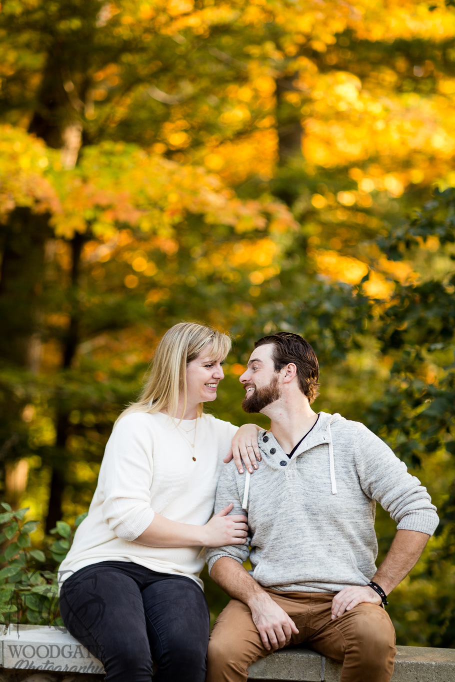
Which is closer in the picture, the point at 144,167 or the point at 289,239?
the point at 144,167

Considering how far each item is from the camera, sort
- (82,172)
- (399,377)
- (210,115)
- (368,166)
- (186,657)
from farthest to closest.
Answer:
(368,166)
(210,115)
(82,172)
(399,377)
(186,657)

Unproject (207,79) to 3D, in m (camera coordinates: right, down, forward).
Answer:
(-0.21, -2.74, 13.52)

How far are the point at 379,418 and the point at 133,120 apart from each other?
7.23m

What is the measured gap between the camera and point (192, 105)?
14047mm

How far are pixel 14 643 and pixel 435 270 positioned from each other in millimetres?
13041

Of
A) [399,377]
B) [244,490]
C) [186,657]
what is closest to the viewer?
[186,657]

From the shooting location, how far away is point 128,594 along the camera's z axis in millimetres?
4668

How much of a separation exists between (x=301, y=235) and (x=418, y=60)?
2.59 m

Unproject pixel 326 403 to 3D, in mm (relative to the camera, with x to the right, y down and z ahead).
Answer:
(953, 600, 12430)

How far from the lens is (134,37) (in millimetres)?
11641

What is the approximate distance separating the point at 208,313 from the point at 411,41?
381 centimetres

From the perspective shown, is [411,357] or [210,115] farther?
[210,115]

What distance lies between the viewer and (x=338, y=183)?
16.0 meters

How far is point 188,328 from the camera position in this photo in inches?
222

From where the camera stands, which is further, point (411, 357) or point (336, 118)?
point (336, 118)

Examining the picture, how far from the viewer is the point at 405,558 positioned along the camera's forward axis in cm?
470

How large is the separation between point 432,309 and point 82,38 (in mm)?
5489

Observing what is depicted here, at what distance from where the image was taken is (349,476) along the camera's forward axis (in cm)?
498

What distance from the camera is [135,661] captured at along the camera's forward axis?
4.28 meters

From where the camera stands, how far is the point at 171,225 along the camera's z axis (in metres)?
14.0

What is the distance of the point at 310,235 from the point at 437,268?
2130 mm

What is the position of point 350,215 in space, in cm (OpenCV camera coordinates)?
(166, -169, 1739)
